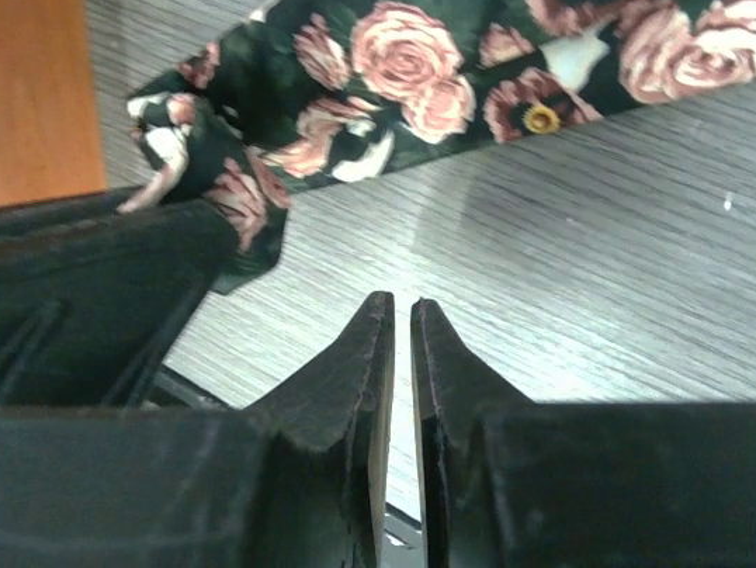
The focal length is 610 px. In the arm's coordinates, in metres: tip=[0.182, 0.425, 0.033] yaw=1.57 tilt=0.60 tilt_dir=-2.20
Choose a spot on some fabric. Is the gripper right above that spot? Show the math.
Fabric: pixel (537, 11)
Where the gripper would land: (439, 269)
Offset right in the picture ≈ 0.025 m
Offset up in the picture ≈ 0.071 m
Picture right, in the arm's axes = (cos(yaw), sin(yaw)) = (cos(1.57), sin(1.57)) = (0.001, 1.000)
Picture up, in the arm's axes = (-sin(yaw), cos(yaw)) = (-1.000, 0.001)
Move = offset right * picture right + offset up * picture up = 0.025 * (0.001, 1.000) + 0.071 * (-1.000, 0.001) = (-0.071, 0.025) m
New position = tip + move = (0.182, 0.425) + (-0.071, 0.025) = (0.111, 0.450) m
Distance to move = sqrt((-0.071)^2 + 0.025^2) = 0.075 m
Lined up (within 0.02 m)? 0.075 >= 0.02, so no
